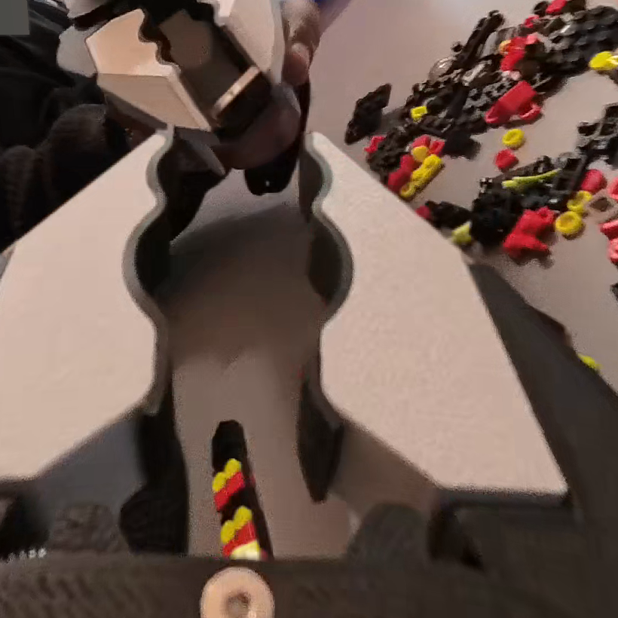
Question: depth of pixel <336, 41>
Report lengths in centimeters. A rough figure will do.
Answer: That's 45 cm.

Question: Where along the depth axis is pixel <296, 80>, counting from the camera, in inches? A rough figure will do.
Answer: Roughly 9 in.

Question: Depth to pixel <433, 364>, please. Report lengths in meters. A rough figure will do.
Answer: Looks like 0.08 m.

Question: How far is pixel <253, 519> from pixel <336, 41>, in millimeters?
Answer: Close to 354 mm.

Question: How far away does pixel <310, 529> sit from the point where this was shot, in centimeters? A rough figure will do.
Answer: 24 cm or so.

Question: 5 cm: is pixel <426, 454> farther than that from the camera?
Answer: yes

